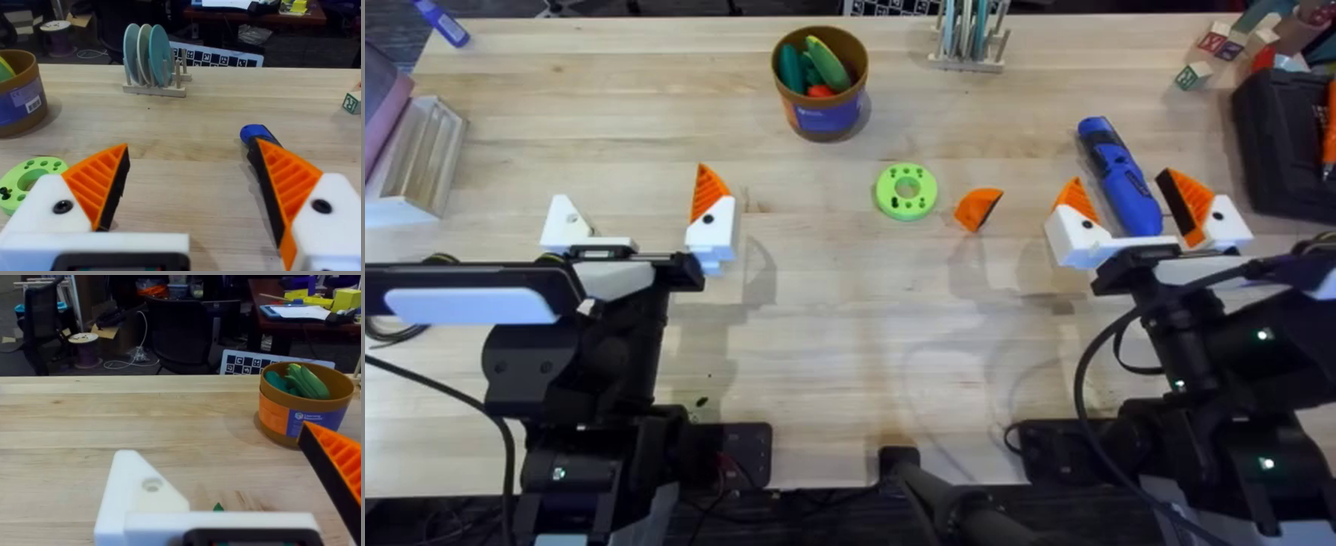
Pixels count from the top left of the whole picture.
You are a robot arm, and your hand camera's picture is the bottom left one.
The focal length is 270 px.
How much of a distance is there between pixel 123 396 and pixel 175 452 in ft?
0.693

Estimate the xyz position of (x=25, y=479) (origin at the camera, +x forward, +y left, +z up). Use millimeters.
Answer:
(387, 221, -98)

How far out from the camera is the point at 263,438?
1.527 feet

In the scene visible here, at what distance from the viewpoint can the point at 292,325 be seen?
142.2cm

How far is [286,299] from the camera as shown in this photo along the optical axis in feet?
5.655

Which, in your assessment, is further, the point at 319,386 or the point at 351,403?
the point at 351,403

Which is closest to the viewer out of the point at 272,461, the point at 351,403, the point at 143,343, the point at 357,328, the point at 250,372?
the point at 272,461

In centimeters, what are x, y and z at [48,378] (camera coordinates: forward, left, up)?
(66.2, 31.9, 7.7)

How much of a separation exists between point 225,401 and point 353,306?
1319mm

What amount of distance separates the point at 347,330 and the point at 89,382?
52.89 inches

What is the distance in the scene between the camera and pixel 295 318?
1.416 metres

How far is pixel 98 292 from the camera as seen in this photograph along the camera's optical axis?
3.311 metres

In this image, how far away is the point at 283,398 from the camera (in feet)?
1.316

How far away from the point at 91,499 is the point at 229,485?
0.614ft

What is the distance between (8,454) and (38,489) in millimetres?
107

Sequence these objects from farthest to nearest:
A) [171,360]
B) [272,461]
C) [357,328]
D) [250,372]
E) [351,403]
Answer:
[171,360] > [250,372] > [357,328] > [351,403] > [272,461]

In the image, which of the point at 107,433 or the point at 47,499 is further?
the point at 107,433

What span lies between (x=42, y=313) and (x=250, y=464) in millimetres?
1490

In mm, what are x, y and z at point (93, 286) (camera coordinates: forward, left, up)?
(3176, 1012, 1438)

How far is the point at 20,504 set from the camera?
0.352 m

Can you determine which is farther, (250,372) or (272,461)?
(250,372)

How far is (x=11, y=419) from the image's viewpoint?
51.6 cm

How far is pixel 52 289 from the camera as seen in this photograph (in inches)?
60.79
